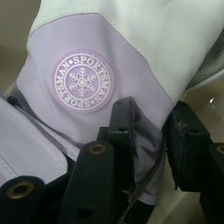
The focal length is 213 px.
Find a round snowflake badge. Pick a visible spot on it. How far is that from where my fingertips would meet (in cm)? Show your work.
Where the fingertips would meet: pixel (145, 119), depth ≈ 11.2 cm
Round snowflake badge: pixel (83, 81), depth ≈ 8.6 cm
Forward = object depth - fingertip depth = 8.6 - 11.2 = -2.6 cm
Right of the fingertips ≈ -2.7 cm
Down from the fingertips ≈ -1.7 cm
Total distance = √(forward² + right² + down²) = √((-2.6)² + (-2.7)² + (-1.7)²) = 4.1 cm
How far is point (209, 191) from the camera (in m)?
0.07
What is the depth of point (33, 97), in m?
0.09
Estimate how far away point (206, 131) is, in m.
0.07
